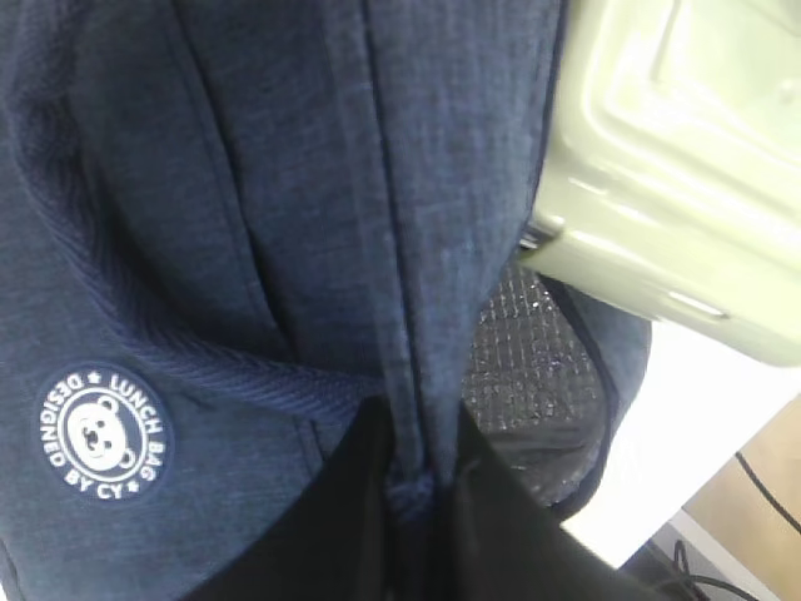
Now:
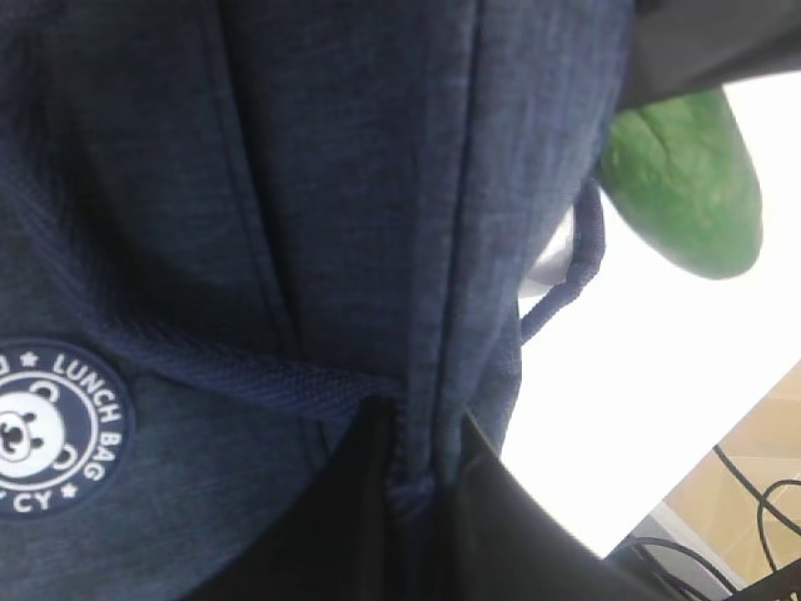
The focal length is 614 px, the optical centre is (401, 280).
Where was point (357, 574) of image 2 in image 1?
on the gripper
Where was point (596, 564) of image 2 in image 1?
on the gripper
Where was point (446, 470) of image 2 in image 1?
on the gripper
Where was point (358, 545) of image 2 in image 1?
on the gripper
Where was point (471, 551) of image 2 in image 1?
on the gripper
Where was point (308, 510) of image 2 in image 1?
on the gripper
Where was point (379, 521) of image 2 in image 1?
on the gripper
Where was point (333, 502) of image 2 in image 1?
on the gripper
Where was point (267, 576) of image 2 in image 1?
on the gripper
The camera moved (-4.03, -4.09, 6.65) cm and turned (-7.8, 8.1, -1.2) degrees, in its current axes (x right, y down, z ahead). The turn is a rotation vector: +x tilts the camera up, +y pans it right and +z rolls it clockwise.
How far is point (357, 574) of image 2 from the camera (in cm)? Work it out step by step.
Match in image 1: it moves with the camera, so can't triangulate
Estimated depth ≈ 6.6 cm
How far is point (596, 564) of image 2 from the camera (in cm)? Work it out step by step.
Match in image 1: it moves with the camera, so can't triangulate
Estimated depth ≈ 6.9 cm
